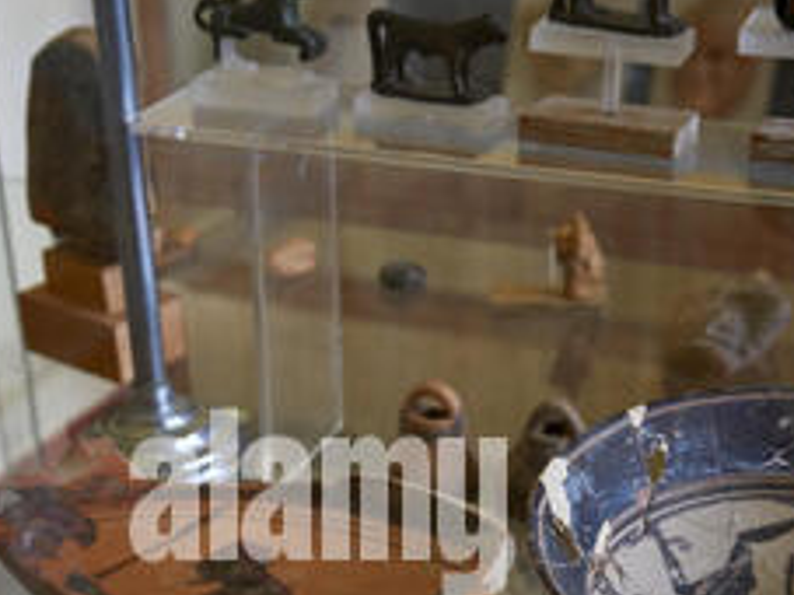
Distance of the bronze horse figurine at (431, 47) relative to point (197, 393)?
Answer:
approx 7.7 inches
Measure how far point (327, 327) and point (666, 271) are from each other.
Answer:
Estimated: 5.9 inches.
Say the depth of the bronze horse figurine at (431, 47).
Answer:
Around 35.6 inches.
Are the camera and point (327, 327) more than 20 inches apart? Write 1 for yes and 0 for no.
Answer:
1
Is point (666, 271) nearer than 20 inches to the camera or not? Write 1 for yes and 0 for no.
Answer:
0
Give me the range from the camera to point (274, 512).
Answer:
I'd say 35.3 inches.
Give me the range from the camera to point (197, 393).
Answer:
Maybe 40.2 inches.
